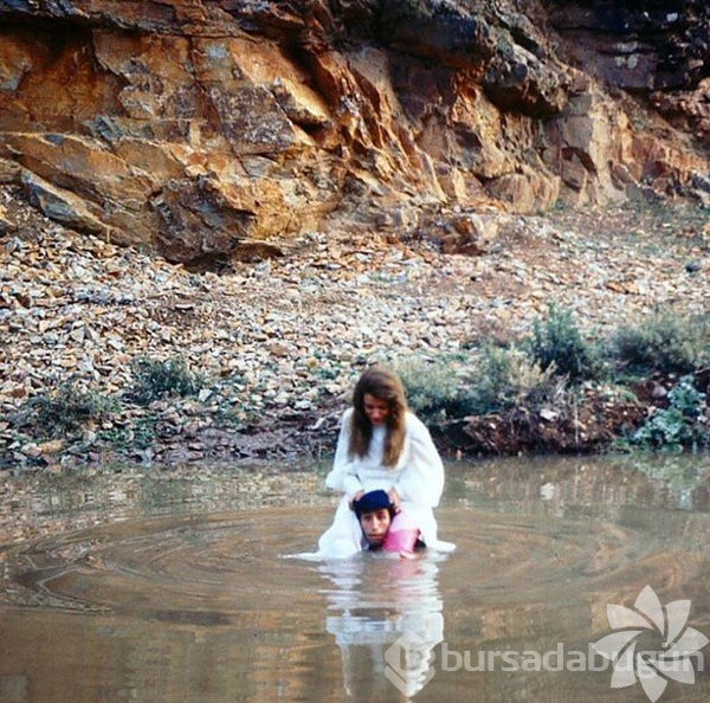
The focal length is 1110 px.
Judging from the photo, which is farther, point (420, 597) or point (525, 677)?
point (420, 597)

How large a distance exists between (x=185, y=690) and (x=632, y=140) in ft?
58.7

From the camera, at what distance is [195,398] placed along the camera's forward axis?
10.7 m

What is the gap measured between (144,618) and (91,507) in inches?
132

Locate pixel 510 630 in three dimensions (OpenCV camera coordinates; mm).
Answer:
(552, 989, 3932)

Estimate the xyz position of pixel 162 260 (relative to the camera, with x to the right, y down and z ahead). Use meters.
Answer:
(-2.60, -1.23, 15.01)

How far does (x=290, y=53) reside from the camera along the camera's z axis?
1617cm

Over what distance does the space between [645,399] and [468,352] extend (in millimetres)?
2092

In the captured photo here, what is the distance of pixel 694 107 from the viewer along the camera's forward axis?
20000mm

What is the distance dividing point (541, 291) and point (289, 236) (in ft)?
12.1

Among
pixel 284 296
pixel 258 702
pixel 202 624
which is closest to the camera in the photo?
pixel 258 702

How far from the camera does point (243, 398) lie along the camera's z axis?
10695 millimetres

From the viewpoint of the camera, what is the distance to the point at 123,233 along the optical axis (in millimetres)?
15078

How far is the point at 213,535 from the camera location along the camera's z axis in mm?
6270

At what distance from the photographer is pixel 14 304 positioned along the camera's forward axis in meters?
12.9

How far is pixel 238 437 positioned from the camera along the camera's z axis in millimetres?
10078

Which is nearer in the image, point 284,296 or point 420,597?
point 420,597

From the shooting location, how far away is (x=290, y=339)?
12242mm

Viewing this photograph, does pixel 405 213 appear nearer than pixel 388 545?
No

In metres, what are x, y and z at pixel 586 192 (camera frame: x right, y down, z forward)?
(3.97, -2.73, 19.03)

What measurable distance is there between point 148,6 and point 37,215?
10.8 feet

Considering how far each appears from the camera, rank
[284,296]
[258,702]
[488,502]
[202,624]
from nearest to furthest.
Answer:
[258,702]
[202,624]
[488,502]
[284,296]

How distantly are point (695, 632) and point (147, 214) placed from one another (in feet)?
40.6
